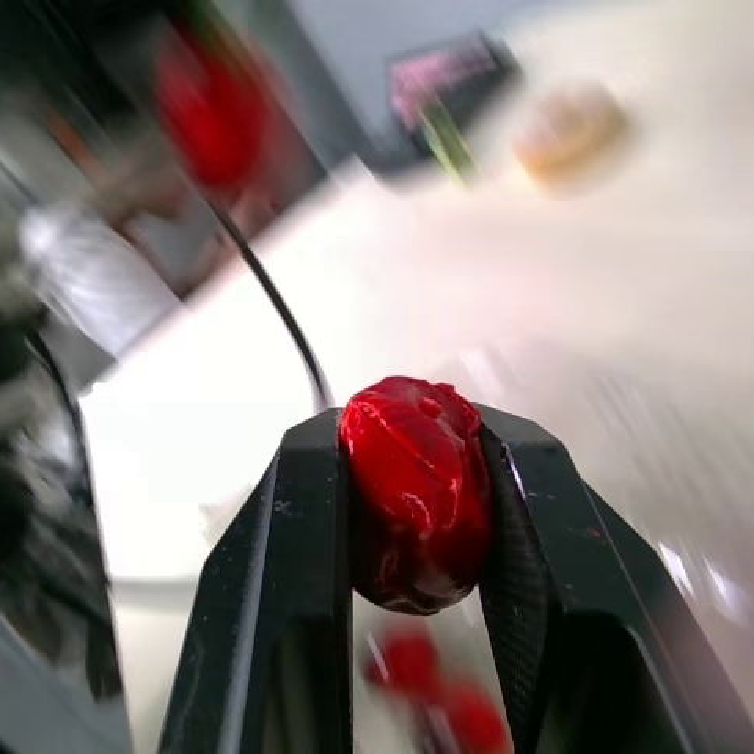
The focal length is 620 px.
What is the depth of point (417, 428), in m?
0.075
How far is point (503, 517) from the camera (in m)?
0.071
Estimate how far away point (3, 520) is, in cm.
26.4
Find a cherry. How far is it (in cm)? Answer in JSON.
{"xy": [417, 490], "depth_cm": 7.0}
